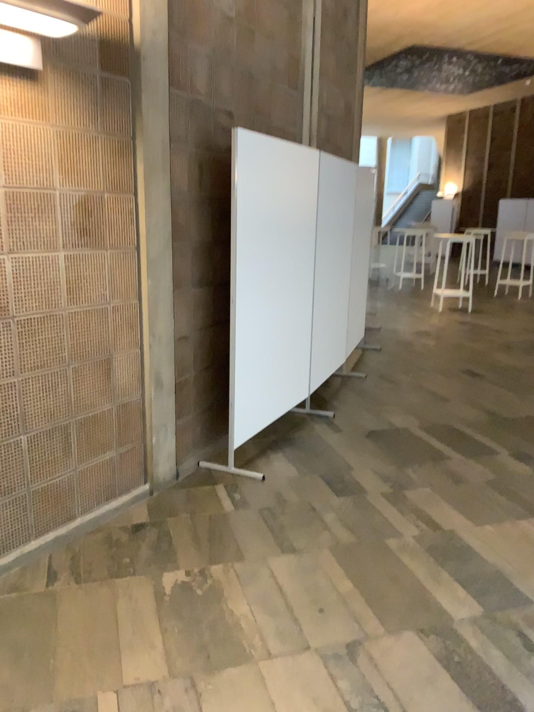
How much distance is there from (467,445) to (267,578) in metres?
2.05

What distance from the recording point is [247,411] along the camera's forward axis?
3.63m

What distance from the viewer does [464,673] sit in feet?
6.60

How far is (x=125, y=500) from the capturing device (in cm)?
309

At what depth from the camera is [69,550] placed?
106 inches

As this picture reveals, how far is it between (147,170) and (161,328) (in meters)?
0.79

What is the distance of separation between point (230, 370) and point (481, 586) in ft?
5.67

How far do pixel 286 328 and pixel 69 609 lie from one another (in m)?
2.33

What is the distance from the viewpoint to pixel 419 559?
2.68 metres

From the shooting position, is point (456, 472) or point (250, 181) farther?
point (456, 472)

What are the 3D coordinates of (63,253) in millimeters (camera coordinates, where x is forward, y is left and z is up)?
(2551, 877, 433)

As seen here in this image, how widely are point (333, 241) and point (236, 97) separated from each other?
1514 mm

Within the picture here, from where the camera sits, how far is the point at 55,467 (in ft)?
8.78

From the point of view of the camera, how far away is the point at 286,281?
399 centimetres

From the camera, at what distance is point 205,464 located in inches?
142

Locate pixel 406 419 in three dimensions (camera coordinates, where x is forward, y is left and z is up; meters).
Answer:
(4.47, -1.04, -0.50)

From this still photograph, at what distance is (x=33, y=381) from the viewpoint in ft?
8.23

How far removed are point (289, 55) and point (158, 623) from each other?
3.76 meters

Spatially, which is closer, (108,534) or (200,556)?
(200,556)

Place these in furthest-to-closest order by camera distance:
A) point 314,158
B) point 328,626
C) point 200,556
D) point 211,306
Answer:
point 314,158
point 211,306
point 200,556
point 328,626

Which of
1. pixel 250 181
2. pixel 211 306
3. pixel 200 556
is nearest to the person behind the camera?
pixel 200 556

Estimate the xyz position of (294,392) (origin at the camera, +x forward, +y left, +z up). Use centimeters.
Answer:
(445, -20, -29)

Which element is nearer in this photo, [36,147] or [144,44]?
[36,147]
